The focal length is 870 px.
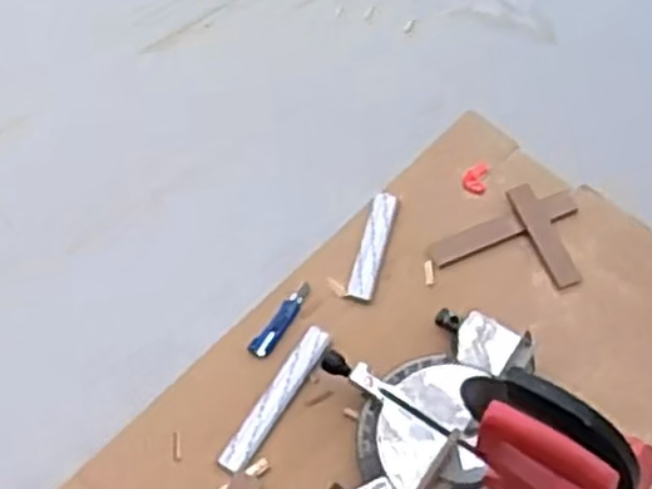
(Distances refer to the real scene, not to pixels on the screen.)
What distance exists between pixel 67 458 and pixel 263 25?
927 mm

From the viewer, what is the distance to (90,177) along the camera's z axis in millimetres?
1672

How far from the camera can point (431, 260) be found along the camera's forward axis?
160.6cm

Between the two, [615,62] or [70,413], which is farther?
[615,62]

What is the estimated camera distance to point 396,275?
5.216ft

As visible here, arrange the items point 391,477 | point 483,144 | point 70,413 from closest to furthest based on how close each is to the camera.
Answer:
point 391,477
point 70,413
point 483,144

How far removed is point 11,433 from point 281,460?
47.9 centimetres

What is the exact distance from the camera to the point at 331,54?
1764 mm

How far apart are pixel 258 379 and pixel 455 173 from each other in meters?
0.537

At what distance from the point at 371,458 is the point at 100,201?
0.710m

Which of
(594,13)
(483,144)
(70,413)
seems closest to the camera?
(70,413)

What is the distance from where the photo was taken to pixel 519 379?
3.755 feet

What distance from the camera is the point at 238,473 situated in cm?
140.7

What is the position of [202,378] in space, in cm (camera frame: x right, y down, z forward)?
(-20.9, 22.6, 147.2)

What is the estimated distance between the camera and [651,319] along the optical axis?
1.558m

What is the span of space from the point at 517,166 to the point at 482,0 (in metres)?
0.416

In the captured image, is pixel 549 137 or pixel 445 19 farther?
pixel 549 137

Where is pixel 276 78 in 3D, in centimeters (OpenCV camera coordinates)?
(-10.1, -33.7, 176.1)

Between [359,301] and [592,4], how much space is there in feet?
3.574

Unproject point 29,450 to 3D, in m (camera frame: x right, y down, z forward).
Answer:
(-0.510, 0.355, 1.480)

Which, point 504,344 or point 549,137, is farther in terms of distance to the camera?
point 549,137

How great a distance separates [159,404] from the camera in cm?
145.6

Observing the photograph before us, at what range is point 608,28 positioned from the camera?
7.118 feet
